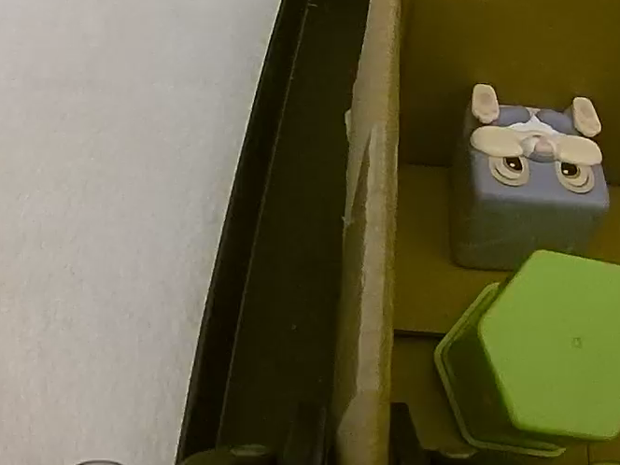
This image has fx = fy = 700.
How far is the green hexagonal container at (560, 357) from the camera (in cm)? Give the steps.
True size ~ 4.4 cm
Edges: (515, 272), (582, 442)
Apparent size = sqrt((582 - 515)**2 + (442 - 272)**2) = 183 px
Distance from the camera = focal length * true size / apparent size = 700 * 4.4 / 183 = 16.8 cm
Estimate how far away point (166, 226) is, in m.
0.244
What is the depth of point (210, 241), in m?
0.242
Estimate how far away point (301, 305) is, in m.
0.228
